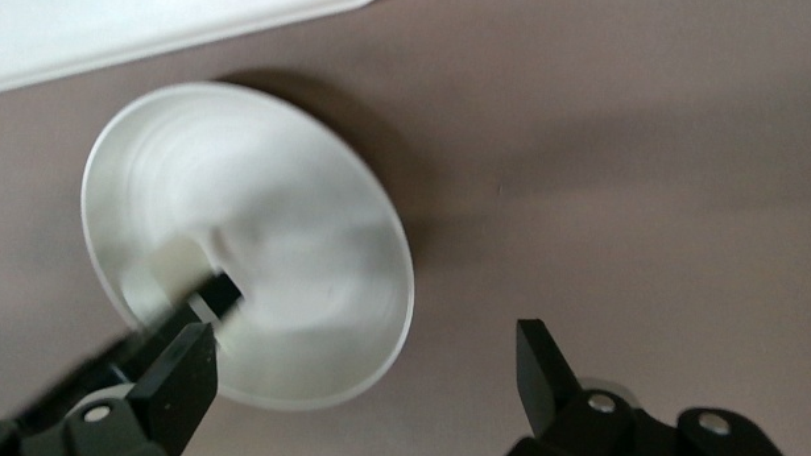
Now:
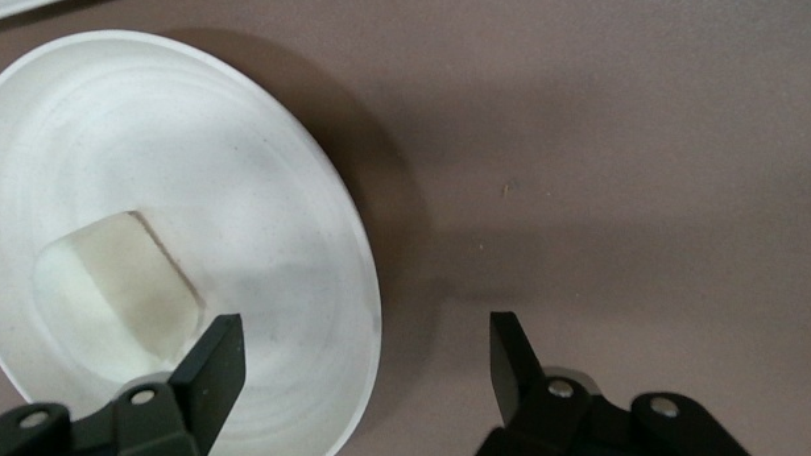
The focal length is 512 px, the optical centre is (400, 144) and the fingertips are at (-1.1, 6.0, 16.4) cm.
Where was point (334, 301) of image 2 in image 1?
[369, 284]
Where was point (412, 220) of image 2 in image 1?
[431, 215]
